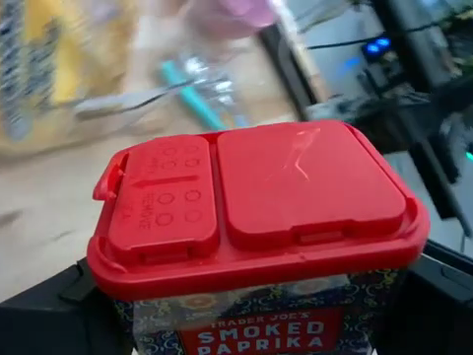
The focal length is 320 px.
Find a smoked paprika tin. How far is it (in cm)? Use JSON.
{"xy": [258, 241], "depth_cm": 5.7}
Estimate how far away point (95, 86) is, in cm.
24.7
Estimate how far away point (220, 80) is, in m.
0.45
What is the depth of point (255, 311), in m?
0.07
